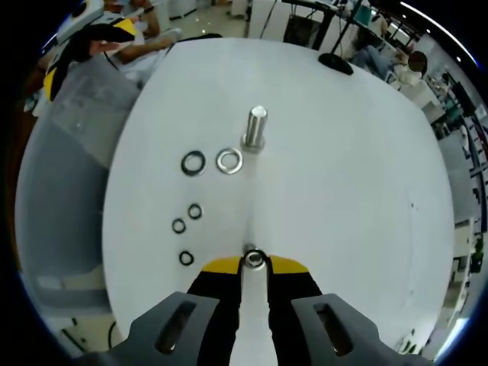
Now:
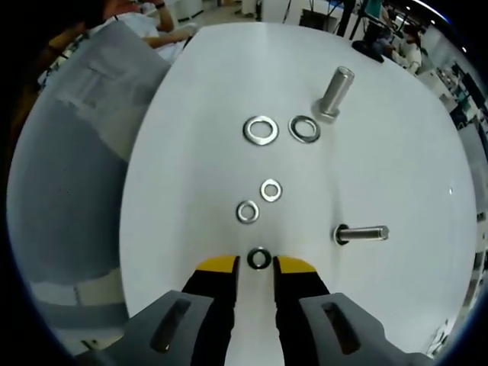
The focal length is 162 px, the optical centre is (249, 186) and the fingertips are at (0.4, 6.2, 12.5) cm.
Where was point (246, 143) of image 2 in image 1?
[182, 174]
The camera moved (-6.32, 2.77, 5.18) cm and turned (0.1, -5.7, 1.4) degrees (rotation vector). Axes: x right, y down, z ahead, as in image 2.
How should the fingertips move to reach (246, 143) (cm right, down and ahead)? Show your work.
Same point in image 1: (182, 174)
Lens distortion: too large to triangulate
Depth ~ 14.9 cm
Right of the camera = (x - centre x) * depth / focal length = (246 - 249) * 14.9 / 162 = -0.3 cm
Down from the camera = (y - centre y) * depth / focal length = (143 - 186) * 14.9 / 162 = -4.0 cm
From the fingertips = (right, down, depth) - fingertips = (-0.3, -4.0, 14.9) - (0.4, 6.2, 12.5) = (-0.7, -10.2, 2.4) cm
Is that point where the fingertips would close? no
